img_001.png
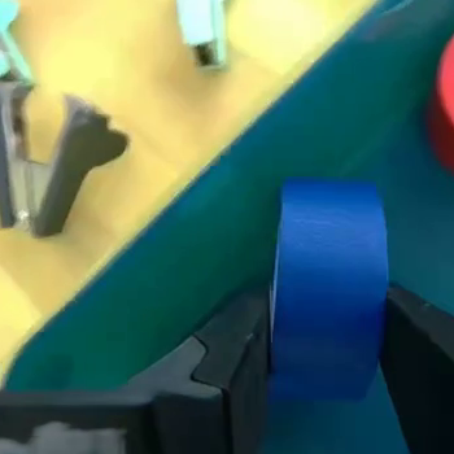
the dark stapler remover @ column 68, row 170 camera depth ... 15 cm.
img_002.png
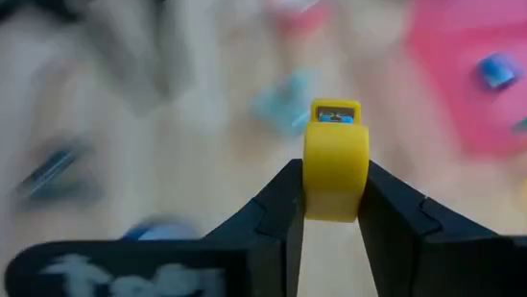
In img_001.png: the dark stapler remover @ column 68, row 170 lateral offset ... 9 cm to the left.
